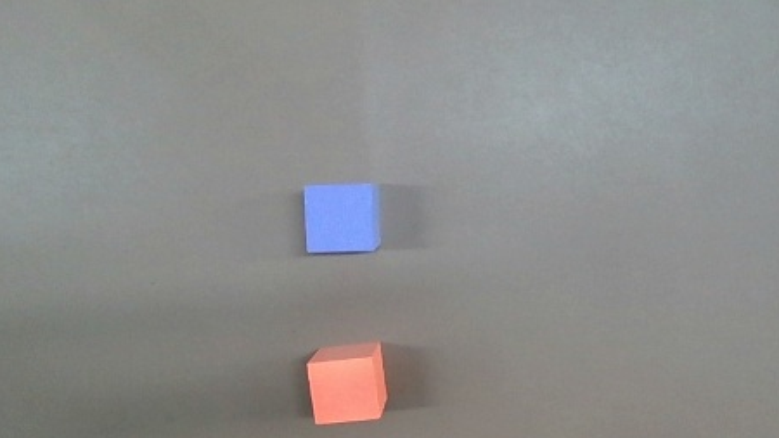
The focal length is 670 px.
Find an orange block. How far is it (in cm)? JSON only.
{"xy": [347, 371], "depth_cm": 62.5}
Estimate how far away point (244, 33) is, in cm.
63.0
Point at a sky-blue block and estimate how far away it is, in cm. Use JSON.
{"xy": [340, 210], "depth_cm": 59.8}
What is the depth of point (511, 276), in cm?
66.8
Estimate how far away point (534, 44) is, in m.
0.631
